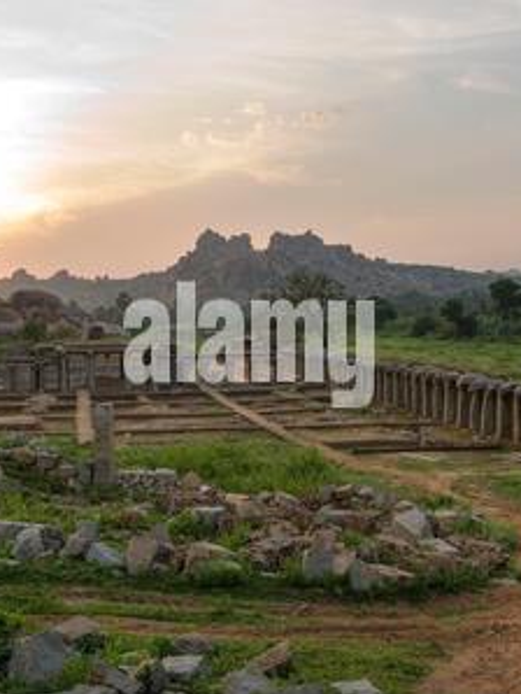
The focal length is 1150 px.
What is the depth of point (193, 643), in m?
9.40
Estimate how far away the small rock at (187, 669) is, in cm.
870.3
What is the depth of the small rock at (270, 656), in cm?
888.3
